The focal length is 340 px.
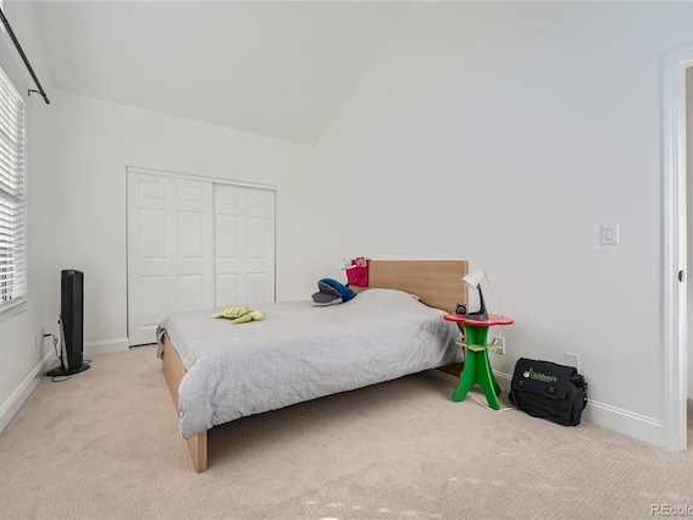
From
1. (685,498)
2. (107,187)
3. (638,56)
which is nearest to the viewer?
(685,498)

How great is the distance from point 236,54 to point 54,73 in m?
1.65

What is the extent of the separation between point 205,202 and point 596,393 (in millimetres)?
3949

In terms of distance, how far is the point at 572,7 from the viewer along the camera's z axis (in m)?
2.12

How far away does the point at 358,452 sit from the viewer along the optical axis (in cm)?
166

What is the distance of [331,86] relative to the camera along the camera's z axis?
404 cm

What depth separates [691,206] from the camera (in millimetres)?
2415

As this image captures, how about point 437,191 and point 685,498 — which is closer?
point 685,498

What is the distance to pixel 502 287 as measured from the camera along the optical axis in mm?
2495

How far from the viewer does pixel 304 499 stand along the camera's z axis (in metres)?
1.32

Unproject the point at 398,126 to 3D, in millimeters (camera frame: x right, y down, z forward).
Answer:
(511, -1328, 3402)

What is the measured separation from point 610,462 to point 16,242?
3675 mm

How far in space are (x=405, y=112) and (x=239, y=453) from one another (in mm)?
3088

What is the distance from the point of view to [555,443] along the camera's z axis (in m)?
1.76

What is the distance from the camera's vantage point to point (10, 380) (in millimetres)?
1989

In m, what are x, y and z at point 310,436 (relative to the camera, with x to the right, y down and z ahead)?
(-0.19, 0.94, 1.81)

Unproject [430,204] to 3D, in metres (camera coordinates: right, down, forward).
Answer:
(0.74, -0.49, 3.04)

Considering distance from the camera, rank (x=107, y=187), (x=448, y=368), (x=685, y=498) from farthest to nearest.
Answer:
(x=107, y=187) > (x=448, y=368) > (x=685, y=498)

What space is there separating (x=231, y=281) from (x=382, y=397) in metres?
2.57

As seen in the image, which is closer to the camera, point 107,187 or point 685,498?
point 685,498

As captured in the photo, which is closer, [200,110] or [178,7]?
[178,7]

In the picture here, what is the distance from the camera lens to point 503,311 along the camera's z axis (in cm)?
250

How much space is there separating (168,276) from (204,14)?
2.58 meters
